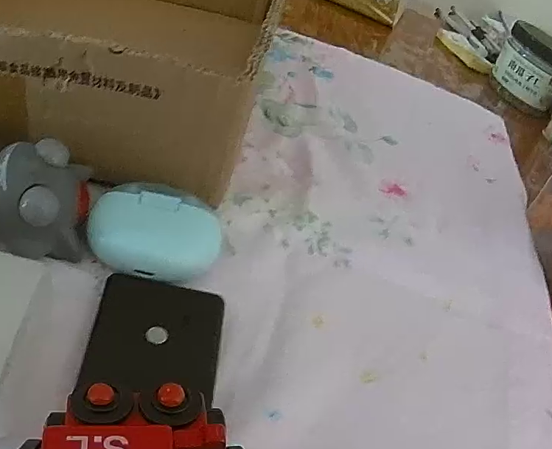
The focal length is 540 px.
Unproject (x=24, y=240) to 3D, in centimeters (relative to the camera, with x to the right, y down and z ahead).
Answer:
(-10.2, 0.5, 20.9)

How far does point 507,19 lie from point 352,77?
106.6cm

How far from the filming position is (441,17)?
0.67 metres

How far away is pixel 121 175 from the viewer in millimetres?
256

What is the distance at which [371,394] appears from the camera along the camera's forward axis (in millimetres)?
225

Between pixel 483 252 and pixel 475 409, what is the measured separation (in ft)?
0.37

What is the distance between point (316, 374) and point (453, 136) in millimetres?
267

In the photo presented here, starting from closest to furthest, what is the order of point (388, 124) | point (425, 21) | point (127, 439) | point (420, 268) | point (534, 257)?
point (127, 439) < point (420, 268) < point (534, 257) < point (388, 124) < point (425, 21)

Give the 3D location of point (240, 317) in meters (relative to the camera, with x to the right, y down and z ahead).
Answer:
(-0.015, 0.040, 0.233)

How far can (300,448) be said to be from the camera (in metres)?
0.20

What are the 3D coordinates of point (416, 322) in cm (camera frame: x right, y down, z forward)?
(7.1, 4.5, 26.3)

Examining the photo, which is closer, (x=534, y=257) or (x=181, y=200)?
(x=181, y=200)

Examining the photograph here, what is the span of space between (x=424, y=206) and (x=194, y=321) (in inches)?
7.15

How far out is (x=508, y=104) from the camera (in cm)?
52.7

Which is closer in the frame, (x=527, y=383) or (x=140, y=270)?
(x=140, y=270)

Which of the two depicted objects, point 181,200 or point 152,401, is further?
point 181,200

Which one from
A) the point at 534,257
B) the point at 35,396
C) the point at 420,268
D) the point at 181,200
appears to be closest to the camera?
the point at 35,396

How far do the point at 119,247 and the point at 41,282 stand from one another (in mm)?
50

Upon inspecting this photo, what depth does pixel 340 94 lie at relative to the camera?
0.41 m

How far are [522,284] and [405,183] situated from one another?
9.6 cm

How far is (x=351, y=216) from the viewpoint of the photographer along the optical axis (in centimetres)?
30.4

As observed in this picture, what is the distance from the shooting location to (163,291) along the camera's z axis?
22.0cm

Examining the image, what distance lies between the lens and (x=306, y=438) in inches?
7.90
